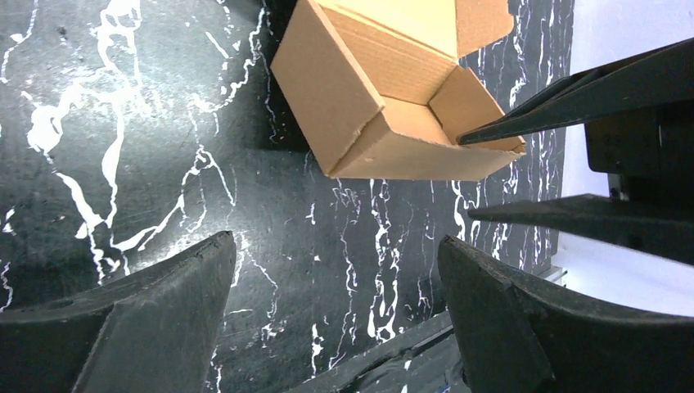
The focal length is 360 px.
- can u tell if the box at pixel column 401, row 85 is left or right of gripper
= right
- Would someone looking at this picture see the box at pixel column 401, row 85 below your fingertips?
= no
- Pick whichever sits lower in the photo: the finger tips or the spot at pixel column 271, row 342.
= the spot at pixel column 271, row 342
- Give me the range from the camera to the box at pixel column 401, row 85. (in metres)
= 0.308
